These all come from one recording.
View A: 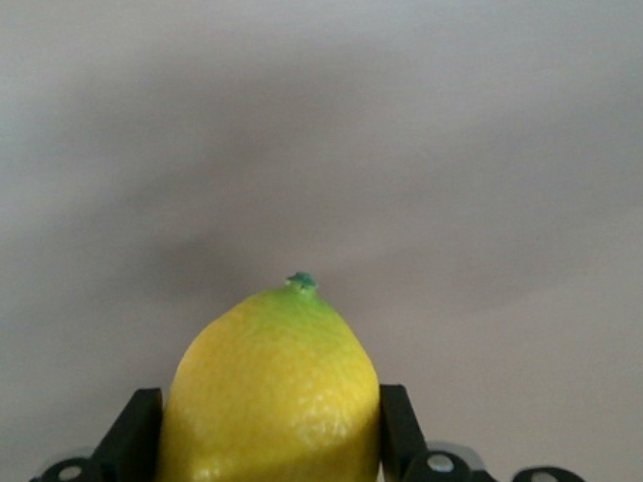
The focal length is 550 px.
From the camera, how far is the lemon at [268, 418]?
12.9 cm
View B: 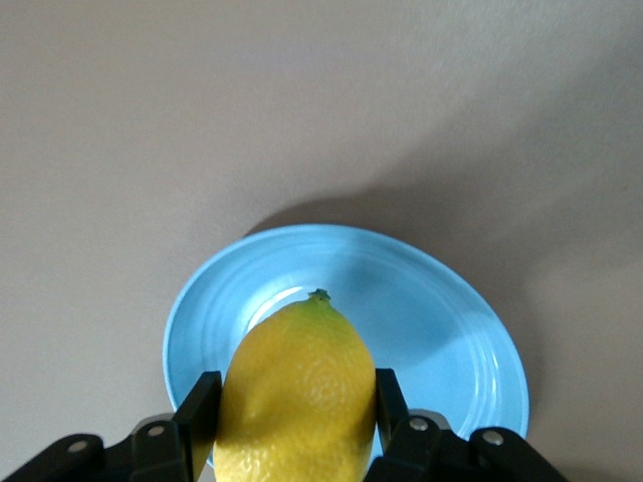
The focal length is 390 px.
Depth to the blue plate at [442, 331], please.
19.5 cm
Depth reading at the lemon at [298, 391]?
12.8 cm
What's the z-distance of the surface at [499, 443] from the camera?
10.1 cm
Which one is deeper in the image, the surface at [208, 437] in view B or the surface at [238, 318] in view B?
the surface at [238, 318] in view B
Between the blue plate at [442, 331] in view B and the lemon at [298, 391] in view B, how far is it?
9.6 cm
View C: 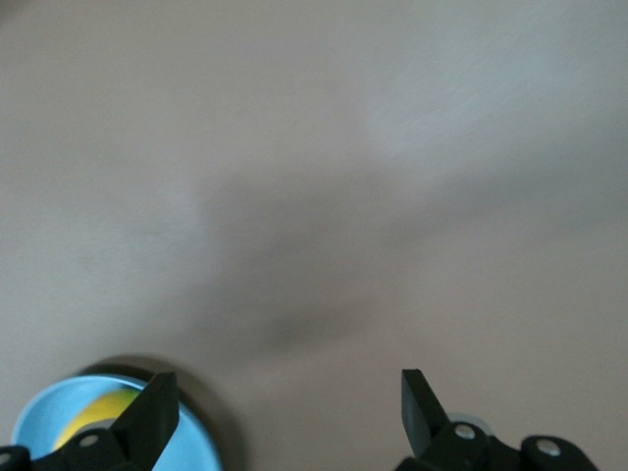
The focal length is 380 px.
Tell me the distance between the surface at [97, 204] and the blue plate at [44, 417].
19.0 cm
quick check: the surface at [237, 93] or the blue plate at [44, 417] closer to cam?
the surface at [237, 93]
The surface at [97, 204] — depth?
31.4 cm
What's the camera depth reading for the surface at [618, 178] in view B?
16.8 cm
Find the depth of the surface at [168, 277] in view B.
23.4 cm
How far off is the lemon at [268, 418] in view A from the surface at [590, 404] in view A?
24.3 cm
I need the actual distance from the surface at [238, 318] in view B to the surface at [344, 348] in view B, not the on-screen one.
8.6 cm
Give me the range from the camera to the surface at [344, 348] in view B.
14.4 cm
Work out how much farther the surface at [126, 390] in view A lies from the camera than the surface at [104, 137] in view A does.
5.3 cm
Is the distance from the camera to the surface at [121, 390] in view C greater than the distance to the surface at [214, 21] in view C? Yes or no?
yes
